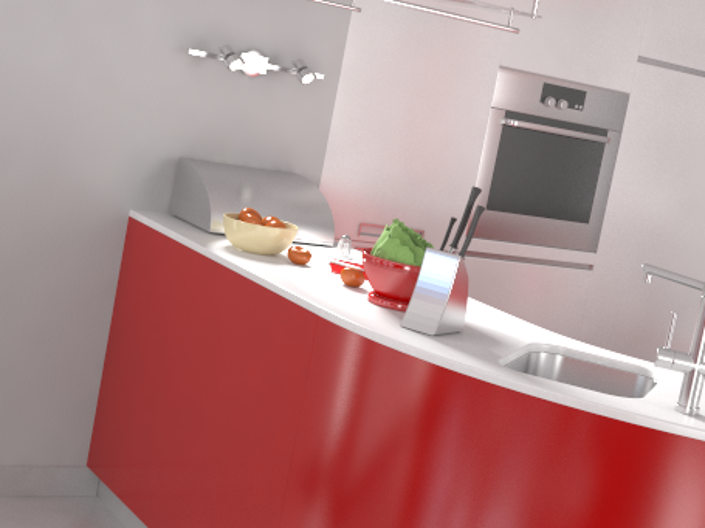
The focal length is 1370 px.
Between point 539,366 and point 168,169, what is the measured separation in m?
1.48

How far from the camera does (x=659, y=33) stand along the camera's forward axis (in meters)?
4.95

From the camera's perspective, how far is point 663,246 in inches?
204

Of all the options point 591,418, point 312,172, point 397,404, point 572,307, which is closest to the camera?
point 591,418

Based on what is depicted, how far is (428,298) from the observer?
119 inches

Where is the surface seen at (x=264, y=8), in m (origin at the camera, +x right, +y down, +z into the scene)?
(-0.26, -0.77, 4.18)

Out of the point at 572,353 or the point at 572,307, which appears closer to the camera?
the point at 572,353

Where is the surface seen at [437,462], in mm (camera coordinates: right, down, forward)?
(174, 403, 2794)

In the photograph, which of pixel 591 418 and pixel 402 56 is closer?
pixel 591 418

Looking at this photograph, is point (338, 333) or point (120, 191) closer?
point (338, 333)

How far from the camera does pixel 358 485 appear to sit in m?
2.94

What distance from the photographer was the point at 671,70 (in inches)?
198

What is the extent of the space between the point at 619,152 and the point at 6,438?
235 centimetres

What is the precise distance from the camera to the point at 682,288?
5.29m

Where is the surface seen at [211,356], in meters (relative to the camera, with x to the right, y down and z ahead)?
(-0.36, 0.24, 3.55)

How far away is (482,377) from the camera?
2.73m

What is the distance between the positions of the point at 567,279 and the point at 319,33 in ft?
4.50

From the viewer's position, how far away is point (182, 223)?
4.02 m

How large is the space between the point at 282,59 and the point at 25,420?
1.32 metres

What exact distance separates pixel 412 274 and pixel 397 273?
0.12 ft

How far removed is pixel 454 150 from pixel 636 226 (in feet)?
2.93

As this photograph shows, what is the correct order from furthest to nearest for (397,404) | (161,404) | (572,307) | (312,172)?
(572,307)
(312,172)
(161,404)
(397,404)

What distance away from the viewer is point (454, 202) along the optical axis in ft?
15.3
